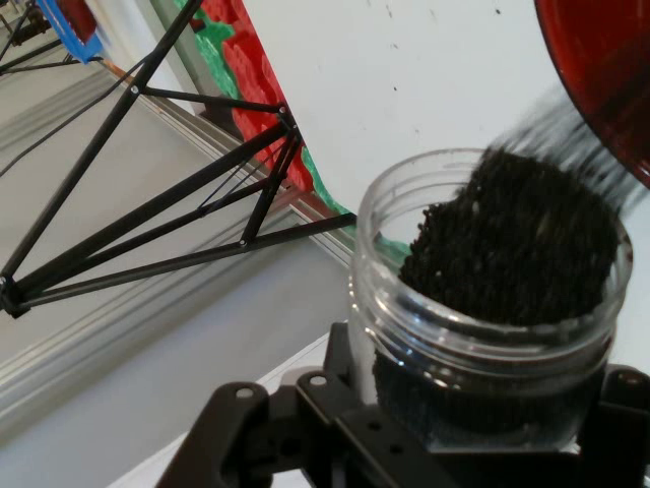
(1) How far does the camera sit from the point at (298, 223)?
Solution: About 1.145 meters
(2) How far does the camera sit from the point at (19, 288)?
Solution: About 0.804 meters
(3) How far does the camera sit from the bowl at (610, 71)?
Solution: About 0.230 meters
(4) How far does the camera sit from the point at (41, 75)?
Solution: About 3.139 meters
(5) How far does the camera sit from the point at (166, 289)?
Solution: About 1.080 meters
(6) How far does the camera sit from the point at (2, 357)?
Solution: About 1.127 meters
